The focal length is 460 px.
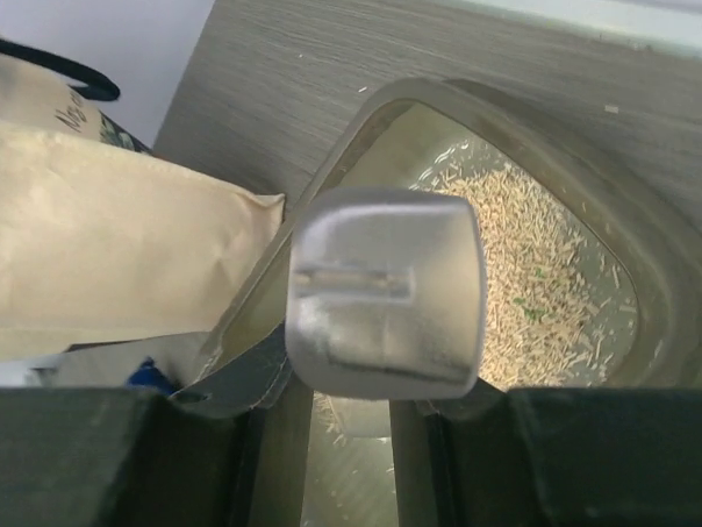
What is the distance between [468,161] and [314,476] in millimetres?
294

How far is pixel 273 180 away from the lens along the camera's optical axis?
1.586ft

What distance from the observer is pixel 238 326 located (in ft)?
1.239

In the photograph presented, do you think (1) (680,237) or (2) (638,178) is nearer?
(1) (680,237)

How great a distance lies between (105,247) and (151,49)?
404mm

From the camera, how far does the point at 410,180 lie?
0.372 m

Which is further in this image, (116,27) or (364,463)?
(116,27)

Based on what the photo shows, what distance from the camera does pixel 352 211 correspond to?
0.080 m

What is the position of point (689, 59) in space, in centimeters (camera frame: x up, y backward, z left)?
(12.7, -27.7, -21.2)

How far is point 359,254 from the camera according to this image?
7.7 cm

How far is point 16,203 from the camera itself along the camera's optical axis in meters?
0.317

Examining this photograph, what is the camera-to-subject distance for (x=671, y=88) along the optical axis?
281 mm

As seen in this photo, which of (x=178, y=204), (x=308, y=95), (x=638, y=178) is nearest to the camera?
(x=638, y=178)

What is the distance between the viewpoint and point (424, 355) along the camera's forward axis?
0.076 metres

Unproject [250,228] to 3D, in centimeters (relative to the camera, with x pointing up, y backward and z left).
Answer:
(3.3, -43.6, 9.6)

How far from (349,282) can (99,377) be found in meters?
0.682

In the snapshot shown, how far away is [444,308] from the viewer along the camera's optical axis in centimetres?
7.6

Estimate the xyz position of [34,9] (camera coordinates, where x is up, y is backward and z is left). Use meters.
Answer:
(0.297, -0.533, 0.371)

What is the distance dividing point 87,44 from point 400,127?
1.599 ft

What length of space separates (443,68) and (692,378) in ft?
0.965

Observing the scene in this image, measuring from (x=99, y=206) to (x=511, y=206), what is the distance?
308 millimetres

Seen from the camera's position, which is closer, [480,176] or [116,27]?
[480,176]

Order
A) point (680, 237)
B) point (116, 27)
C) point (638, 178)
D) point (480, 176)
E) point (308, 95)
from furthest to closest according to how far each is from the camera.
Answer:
point (116, 27), point (308, 95), point (480, 176), point (638, 178), point (680, 237)
